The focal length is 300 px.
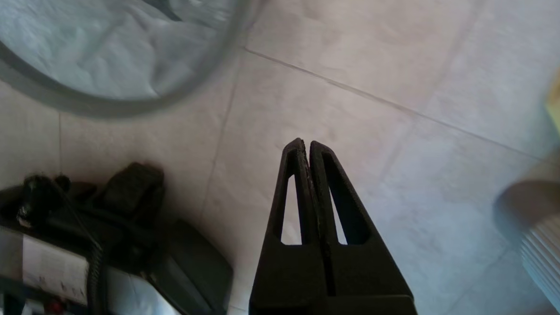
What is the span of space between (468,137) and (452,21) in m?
0.19

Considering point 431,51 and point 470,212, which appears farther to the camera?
point 470,212

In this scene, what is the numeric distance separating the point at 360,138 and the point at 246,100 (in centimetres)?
21.2

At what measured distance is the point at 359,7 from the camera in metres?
0.44

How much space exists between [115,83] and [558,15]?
0.57 meters

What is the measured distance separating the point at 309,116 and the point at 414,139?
0.19m

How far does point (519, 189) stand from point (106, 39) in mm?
648

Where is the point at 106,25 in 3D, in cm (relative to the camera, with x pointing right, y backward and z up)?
(-15.8, -27.5, 12.0)

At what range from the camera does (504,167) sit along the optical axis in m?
0.52

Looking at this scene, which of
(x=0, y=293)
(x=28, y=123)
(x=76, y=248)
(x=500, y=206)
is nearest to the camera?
(x=76, y=248)

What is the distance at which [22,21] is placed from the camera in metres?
0.25

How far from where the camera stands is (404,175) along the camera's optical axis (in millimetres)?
551

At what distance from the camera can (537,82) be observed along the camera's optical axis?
0.45m

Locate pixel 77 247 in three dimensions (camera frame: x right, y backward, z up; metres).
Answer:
(-0.260, -0.382, -0.115)

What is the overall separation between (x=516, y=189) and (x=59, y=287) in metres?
0.74

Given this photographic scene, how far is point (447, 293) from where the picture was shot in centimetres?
66.6

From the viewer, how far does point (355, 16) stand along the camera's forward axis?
1.463 ft

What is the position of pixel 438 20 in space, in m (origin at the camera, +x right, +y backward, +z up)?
(0.232, -0.434, 0.201)

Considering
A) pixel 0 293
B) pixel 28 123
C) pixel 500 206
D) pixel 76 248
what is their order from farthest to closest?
pixel 28 123 > pixel 500 206 > pixel 0 293 > pixel 76 248

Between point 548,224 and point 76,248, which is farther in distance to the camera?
point 548,224

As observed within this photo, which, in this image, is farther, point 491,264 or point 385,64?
point 491,264

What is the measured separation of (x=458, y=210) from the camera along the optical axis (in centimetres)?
56.9

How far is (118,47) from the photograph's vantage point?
0.888 feet
